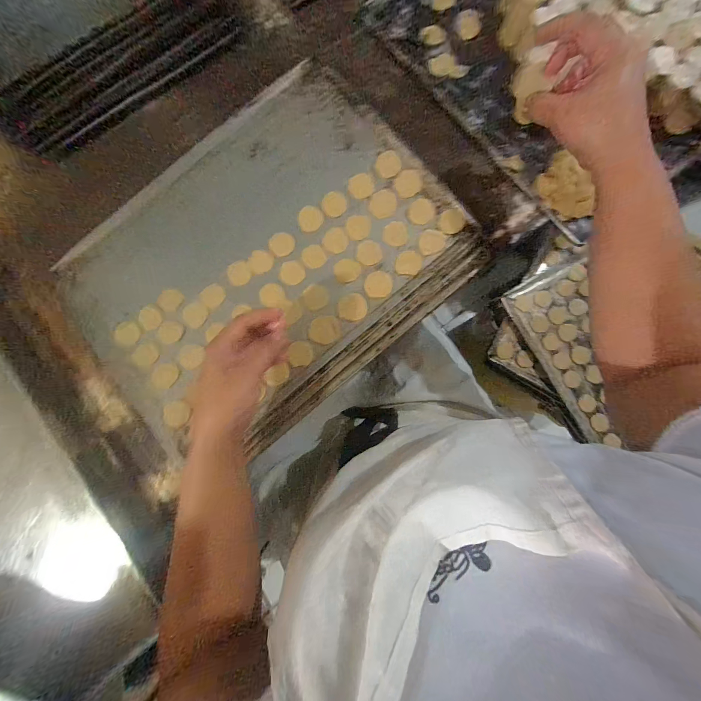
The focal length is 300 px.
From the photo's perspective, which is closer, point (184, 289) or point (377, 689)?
point (377, 689)

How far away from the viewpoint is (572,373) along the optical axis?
1.722 ft

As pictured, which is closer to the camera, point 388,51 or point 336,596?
point 336,596

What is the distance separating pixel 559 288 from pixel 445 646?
57.3 cm

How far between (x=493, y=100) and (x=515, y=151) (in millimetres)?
83

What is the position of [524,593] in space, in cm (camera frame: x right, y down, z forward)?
(9.7, 13.5, 16.6)

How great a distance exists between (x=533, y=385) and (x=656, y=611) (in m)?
0.46

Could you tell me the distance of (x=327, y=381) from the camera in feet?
1.18

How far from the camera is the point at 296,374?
0.36m

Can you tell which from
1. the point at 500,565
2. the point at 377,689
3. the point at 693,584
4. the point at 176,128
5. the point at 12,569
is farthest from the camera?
the point at 176,128

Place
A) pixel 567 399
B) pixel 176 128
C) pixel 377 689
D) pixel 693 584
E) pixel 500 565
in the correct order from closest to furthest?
pixel 693 584 < pixel 377 689 < pixel 500 565 < pixel 176 128 < pixel 567 399

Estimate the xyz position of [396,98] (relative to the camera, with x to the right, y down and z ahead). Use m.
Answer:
(0.062, -0.336, 0.396)

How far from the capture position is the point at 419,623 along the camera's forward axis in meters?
0.18

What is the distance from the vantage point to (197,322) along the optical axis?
1.232 feet

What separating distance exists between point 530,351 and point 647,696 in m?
0.48

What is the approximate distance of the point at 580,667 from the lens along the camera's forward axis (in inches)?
5.25

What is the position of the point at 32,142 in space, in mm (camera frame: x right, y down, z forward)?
(-411, -269, 385)

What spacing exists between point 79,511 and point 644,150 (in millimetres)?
673

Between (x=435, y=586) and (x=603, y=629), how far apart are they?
87 mm

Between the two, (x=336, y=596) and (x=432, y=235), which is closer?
(x=336, y=596)

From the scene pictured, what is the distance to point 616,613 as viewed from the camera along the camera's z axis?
13.6 cm

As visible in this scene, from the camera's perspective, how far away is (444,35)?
16.23 inches

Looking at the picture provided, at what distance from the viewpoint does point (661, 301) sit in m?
0.26
